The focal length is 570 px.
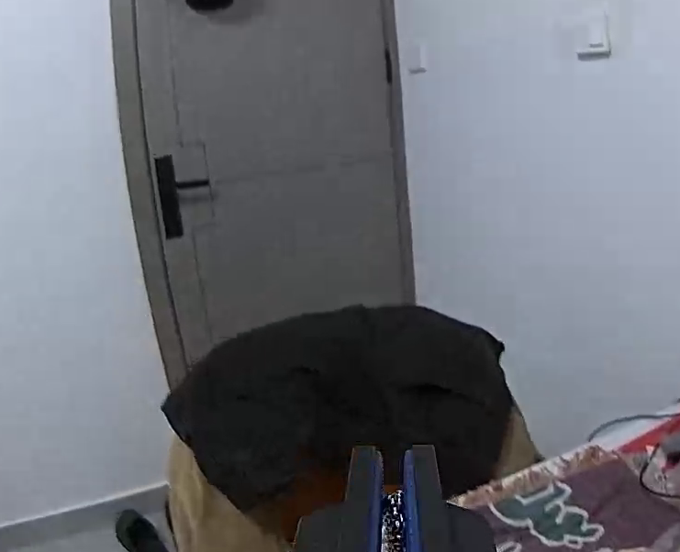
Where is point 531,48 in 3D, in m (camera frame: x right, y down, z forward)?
(0.437, -0.542, 1.196)

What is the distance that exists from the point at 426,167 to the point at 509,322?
22.16 inches

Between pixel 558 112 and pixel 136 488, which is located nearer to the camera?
pixel 558 112

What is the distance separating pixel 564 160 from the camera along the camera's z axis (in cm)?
119.2

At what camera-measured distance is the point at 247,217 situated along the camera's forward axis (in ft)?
5.52

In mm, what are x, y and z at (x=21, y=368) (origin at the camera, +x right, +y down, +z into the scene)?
(-955, 256, 1480)

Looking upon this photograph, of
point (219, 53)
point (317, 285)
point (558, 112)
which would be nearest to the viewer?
point (558, 112)

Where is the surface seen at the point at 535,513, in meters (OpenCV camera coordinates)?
(0.219, 0.270, 0.574)

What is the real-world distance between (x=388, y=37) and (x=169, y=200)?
86.6 cm

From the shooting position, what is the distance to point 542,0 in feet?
3.68

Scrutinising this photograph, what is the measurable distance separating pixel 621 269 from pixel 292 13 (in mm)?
1184

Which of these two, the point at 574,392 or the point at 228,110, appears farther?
the point at 228,110

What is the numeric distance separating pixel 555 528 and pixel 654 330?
2.157 ft

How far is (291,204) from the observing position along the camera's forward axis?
1732 millimetres

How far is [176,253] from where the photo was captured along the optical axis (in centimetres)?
161.4

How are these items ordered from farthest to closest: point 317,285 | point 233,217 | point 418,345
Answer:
1. point 317,285
2. point 233,217
3. point 418,345

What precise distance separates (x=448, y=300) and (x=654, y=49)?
1058 millimetres

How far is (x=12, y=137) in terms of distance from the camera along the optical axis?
52.98 inches

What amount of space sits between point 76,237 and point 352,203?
86.6cm

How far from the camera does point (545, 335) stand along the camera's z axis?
137.5cm

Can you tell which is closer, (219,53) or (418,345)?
(418,345)

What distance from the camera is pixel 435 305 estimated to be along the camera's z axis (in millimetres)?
1856

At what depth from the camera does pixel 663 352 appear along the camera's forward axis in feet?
3.35
